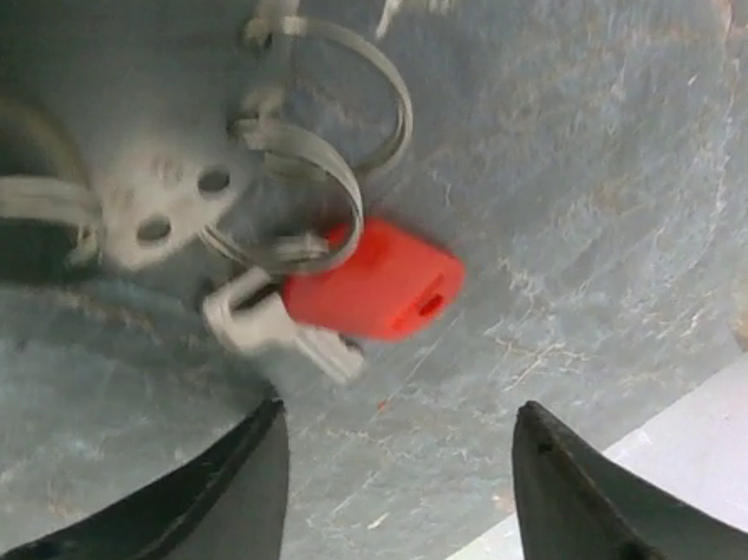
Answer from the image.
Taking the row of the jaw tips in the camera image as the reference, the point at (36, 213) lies above it.
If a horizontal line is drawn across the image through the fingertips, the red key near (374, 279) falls above it.
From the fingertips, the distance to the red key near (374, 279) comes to 0.039 m.
